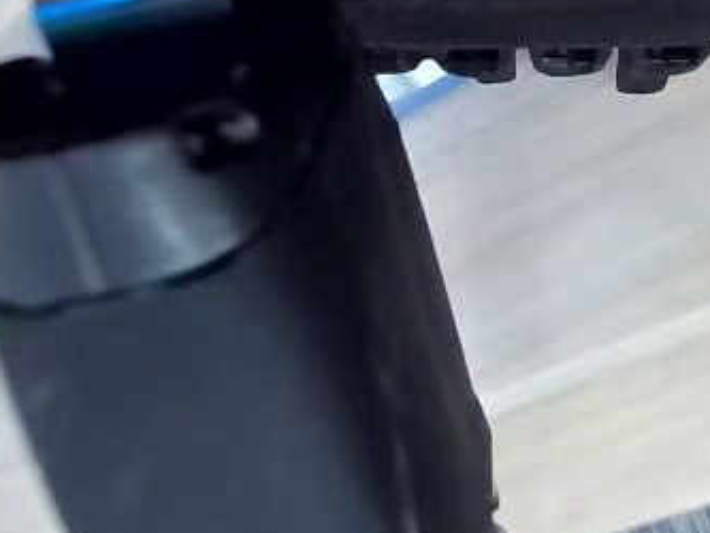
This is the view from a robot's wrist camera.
How much distance separates the camera from the point at 519,101?
[A] 35.4 cm
[B] 21.6 cm
[C] 13.2 cm
B
Need depth of the point at 416,410 from the camera.
[A] 6.2 cm
[B] 11.1 cm
A
Tell me the distance from the viewpoint to the point at 666,163.
[A] 5.0 cm
[B] 9.3 cm
[C] 17.5 cm
C
Which is nearer to us in this shot, the point at 502,5 or the point at 578,340?
[A] the point at 502,5
[B] the point at 578,340
A
How far away does the point at 461,227 sit from the point where this was shot?
[A] 21.6 cm
[B] 10.5 cm
A
Work out how far the point at 681,133 is from the camera's viewpoint.
[A] 59.8 cm
[B] 17.5 cm
[C] 9.5 cm
[D] 32.3 cm
B
